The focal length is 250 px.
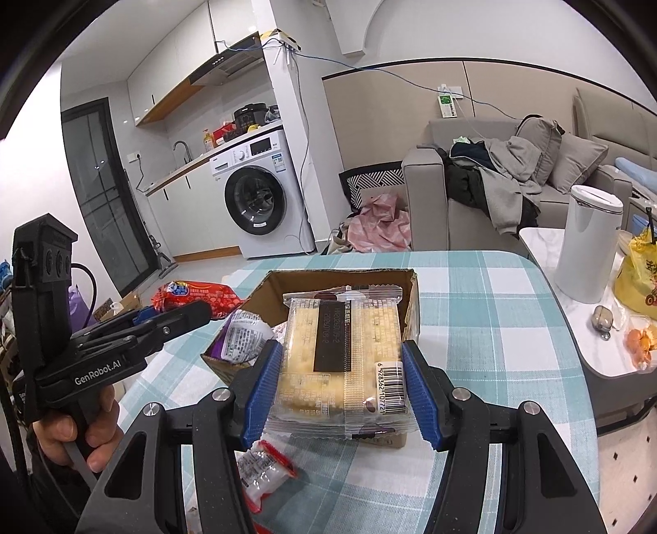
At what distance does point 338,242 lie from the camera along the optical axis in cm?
175.7

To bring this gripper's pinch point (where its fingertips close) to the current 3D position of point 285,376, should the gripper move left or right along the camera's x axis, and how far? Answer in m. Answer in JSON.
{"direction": "left", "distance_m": 0.027}

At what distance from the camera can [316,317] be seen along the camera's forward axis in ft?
0.427

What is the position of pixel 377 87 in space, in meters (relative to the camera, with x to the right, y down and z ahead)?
(0.334, -1.783, 1.754)

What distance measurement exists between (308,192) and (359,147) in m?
0.867

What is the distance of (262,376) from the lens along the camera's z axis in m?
0.087

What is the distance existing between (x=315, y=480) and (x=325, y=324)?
206mm

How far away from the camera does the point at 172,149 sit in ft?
8.418

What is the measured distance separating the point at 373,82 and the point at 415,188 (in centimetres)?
140.7

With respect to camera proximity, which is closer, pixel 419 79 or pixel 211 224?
pixel 419 79

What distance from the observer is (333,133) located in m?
2.018

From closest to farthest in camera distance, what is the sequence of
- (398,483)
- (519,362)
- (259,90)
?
1. (398,483)
2. (519,362)
3. (259,90)

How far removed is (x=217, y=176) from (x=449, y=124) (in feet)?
6.490

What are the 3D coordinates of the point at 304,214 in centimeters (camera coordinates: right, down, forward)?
(-26.6, -51.8, 179.4)

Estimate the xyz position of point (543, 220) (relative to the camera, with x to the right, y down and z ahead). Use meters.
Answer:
(1.120, -0.352, 1.022)

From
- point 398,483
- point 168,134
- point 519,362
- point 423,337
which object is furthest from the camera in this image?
point 168,134

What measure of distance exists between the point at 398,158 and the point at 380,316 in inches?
92.24

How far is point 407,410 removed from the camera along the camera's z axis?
9.6 centimetres

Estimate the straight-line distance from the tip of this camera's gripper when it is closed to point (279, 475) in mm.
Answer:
185

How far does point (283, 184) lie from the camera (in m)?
1.649

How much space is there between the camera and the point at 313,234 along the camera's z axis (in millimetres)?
1881

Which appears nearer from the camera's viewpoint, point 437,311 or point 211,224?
point 437,311

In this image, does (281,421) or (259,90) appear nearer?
(281,421)

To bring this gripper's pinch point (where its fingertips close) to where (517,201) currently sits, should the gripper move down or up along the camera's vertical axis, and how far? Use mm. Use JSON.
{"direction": "up", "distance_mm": 465}

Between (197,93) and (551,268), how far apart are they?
3.653 meters

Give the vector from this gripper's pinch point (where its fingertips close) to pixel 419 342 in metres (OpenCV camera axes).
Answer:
(0.111, 0.046, 0.214)

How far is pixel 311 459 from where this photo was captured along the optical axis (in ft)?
0.758
